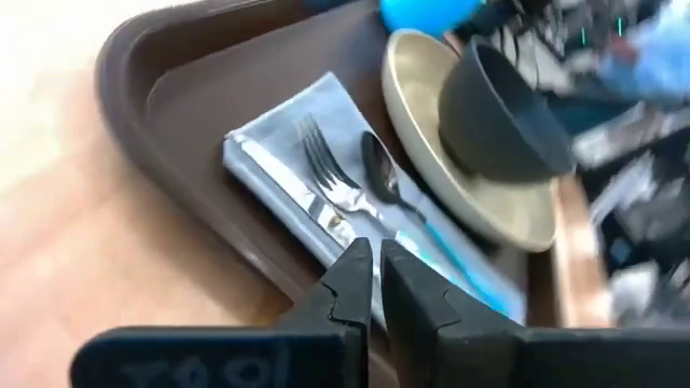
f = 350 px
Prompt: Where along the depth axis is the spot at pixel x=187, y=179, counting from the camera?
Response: Its depth is about 161 mm.

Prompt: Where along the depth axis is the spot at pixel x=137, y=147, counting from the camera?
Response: Its depth is about 140 mm.

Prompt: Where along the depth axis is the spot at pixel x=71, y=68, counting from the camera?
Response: Its depth is about 152 mm.

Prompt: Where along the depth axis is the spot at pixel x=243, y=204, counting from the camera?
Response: Its depth is about 176 mm.

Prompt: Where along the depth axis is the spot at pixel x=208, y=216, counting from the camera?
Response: Its depth is about 145 mm.

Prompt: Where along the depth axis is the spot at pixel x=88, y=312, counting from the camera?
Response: Its depth is about 118 mm.

